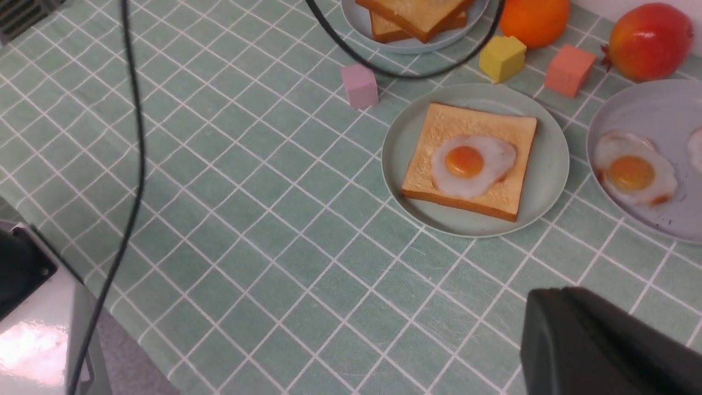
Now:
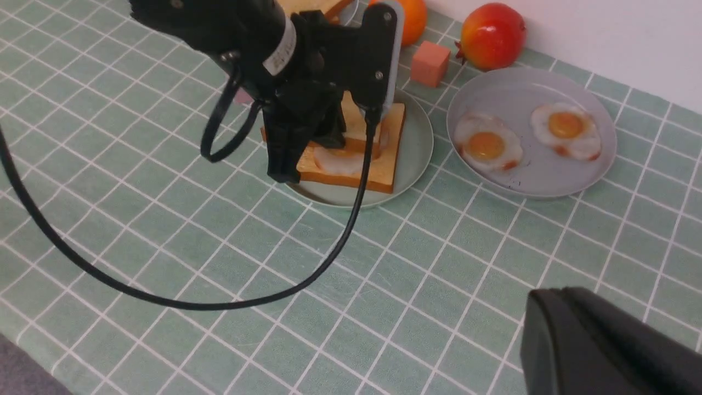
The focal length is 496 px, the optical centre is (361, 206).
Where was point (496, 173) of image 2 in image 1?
[641, 207]
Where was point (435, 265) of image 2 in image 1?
hidden
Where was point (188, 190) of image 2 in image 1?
[301, 201]
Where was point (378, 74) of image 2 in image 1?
moved
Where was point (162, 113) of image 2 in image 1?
[278, 116]
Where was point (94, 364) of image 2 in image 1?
[206, 374]
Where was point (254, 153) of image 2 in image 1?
[367, 165]
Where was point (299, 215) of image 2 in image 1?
[411, 238]
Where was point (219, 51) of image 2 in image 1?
moved
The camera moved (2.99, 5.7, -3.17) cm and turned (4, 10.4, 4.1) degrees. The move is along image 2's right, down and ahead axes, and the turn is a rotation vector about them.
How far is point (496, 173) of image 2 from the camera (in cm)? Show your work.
In image 1: (641, 207)
Lens distortion: small
Corrected for the turn = (641, 207) rotated by (-4, -10.4, -4.1) degrees = (533, 225)
Parallax in y = 225 - 173 = 52 px
Pixels from centre = 225 - 206 = 19 px
Depth = (focal length × move down - pixels from centre × move ahead) / parallax = (496 × 5.7 - 19 × (-3.17)) / 52 = (2827.2 - (-60.23)) / 52 = 2887.43 / 52 = 55.5 cm
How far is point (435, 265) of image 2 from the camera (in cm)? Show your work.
In image 1: hidden, so can't triangulate
Estimated depth ≈ 49.5 cm
